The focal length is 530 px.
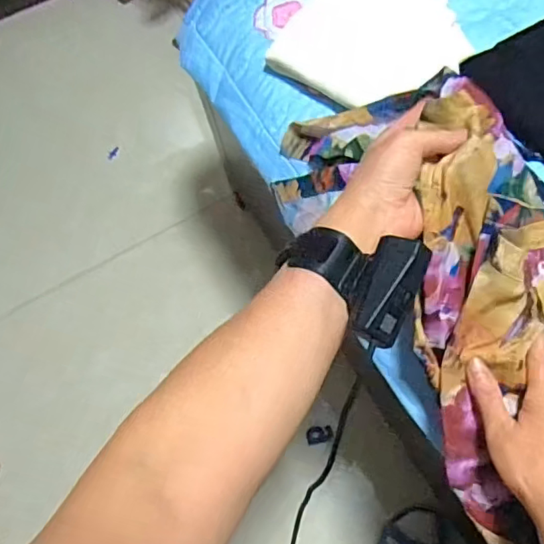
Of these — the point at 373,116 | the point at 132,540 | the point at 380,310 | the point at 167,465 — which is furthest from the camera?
the point at 373,116

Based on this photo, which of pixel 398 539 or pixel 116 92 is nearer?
pixel 398 539

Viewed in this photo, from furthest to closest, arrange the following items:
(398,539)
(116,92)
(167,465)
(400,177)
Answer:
(116,92), (398,539), (400,177), (167,465)

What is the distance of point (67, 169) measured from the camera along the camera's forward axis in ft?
4.048

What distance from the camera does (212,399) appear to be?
30.1 cm

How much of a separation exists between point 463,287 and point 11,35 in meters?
1.448

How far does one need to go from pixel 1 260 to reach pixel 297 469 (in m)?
0.730

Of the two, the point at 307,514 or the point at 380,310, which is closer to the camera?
the point at 380,310

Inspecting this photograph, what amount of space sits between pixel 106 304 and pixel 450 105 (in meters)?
0.884

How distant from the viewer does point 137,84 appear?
1.288 meters

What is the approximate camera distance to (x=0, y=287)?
1.144m

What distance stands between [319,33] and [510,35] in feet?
0.752

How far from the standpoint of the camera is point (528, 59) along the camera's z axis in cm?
58.0

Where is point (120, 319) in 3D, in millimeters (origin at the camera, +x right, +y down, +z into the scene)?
(-303, 96, 1132)

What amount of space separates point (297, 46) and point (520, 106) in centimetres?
25.8

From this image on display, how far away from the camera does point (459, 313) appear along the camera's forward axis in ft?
1.387

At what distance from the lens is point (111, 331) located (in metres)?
1.128

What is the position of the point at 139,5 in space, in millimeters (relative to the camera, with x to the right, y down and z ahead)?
(-330, -679, 1398)

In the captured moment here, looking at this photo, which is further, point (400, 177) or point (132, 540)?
point (400, 177)

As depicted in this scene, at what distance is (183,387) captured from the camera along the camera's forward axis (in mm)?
305

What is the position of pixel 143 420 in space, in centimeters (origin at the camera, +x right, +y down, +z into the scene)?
(-6.7, 7.9, 29.4)

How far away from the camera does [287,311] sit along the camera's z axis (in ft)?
1.091

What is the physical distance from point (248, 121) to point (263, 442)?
42.0cm
